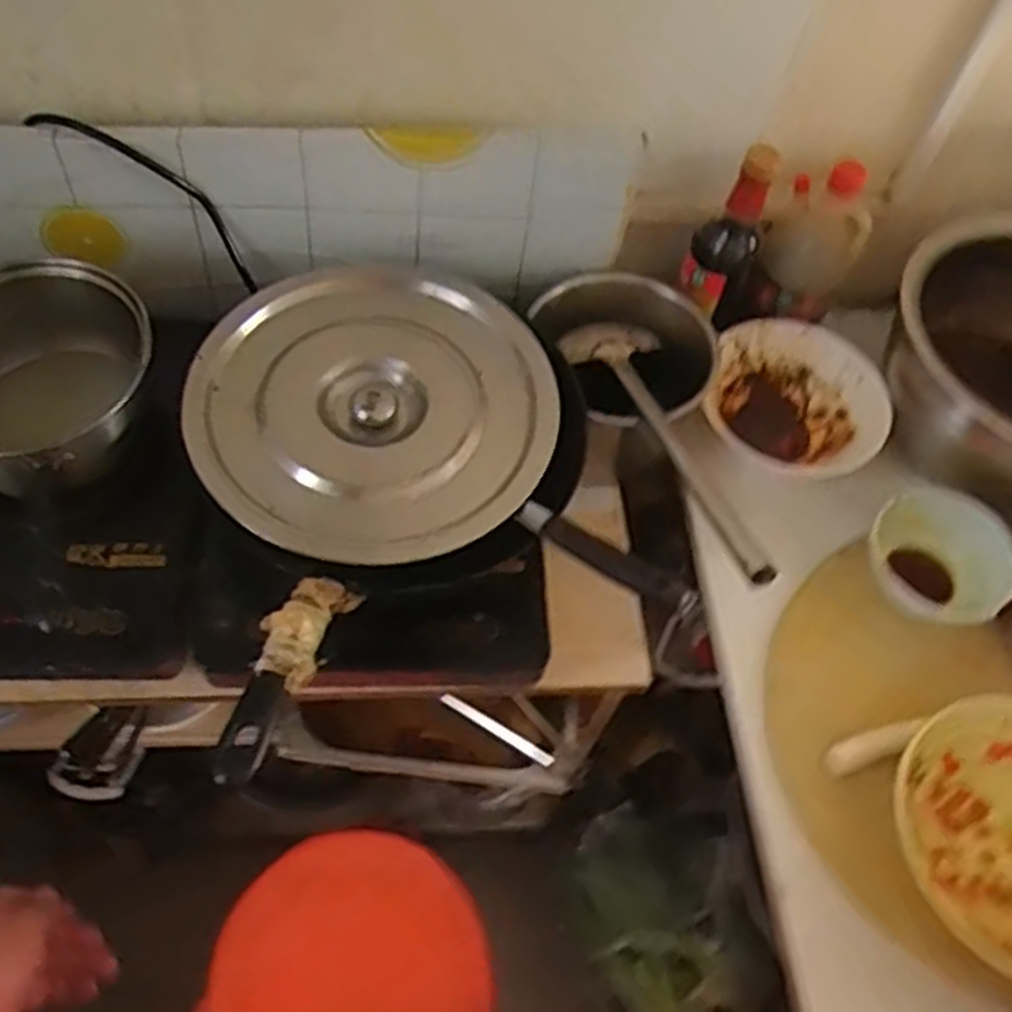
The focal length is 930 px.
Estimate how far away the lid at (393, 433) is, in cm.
74.9
